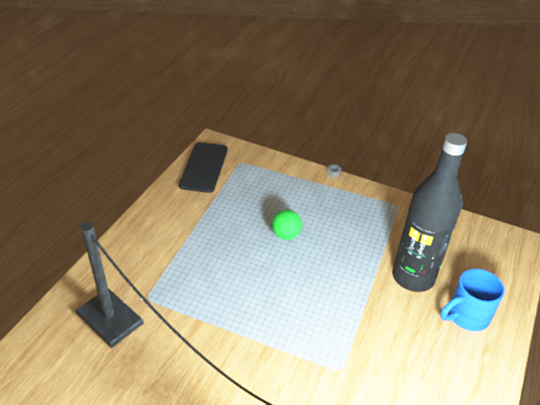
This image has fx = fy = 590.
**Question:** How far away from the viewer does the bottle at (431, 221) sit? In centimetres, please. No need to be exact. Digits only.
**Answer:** 92

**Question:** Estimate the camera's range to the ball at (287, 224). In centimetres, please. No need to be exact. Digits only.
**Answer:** 108

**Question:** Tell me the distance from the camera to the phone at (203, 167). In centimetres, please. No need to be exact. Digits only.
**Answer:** 125

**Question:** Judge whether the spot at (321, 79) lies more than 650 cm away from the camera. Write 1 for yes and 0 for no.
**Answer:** 0

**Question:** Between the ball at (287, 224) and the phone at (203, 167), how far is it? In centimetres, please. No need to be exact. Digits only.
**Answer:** 27

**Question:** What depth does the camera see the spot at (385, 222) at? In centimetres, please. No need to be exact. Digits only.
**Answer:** 116

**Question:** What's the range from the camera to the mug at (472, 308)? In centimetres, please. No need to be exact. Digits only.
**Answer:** 95

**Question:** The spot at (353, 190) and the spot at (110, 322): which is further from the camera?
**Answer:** spot at (353, 190)

